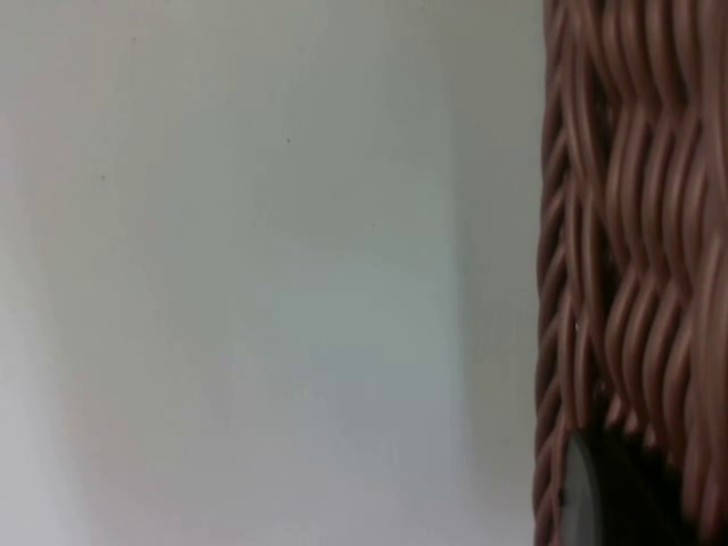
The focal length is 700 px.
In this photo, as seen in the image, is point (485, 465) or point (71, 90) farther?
point (485, 465)

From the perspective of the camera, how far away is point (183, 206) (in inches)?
9.05

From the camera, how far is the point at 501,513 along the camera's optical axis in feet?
1.028

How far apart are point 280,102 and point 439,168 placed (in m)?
0.068

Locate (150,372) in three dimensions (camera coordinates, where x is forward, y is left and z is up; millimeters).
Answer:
(234, 73, -29)

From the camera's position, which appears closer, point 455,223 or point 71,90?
point 71,90

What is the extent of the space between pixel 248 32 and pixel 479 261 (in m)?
0.125

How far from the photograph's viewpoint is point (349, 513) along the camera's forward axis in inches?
10.92

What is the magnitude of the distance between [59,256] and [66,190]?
0.020m

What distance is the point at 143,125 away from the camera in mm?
221

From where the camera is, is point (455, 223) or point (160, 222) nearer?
point (160, 222)

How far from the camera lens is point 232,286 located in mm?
241

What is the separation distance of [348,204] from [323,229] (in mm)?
13

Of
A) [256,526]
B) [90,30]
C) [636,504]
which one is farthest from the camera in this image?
[256,526]

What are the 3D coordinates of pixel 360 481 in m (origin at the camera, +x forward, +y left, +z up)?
(0.277, 0.003, -0.078)

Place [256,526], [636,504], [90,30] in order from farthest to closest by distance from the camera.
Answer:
[256,526], [90,30], [636,504]

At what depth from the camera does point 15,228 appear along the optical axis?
209mm

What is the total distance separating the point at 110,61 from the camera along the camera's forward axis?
0.214 m

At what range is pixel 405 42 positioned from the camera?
0.256 m

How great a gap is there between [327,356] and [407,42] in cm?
11.9

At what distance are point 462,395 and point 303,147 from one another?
123mm

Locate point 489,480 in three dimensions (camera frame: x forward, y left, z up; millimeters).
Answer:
(307, -53, -86)

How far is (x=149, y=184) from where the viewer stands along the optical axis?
0.735 ft
